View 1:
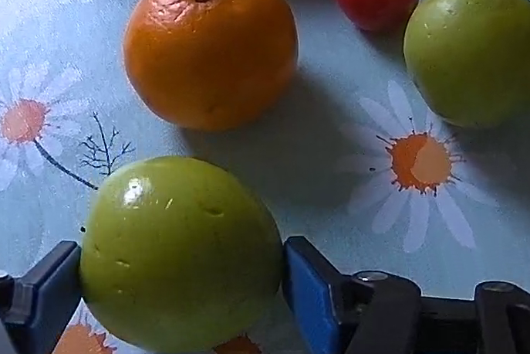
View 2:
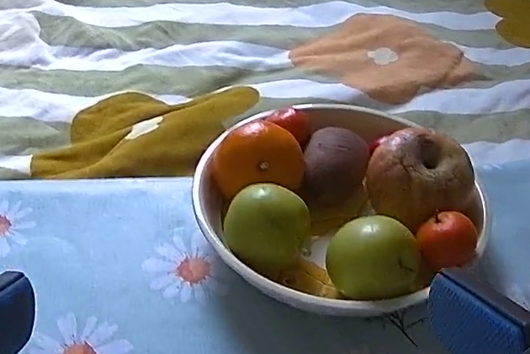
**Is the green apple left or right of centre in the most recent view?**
right

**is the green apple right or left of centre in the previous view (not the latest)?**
left

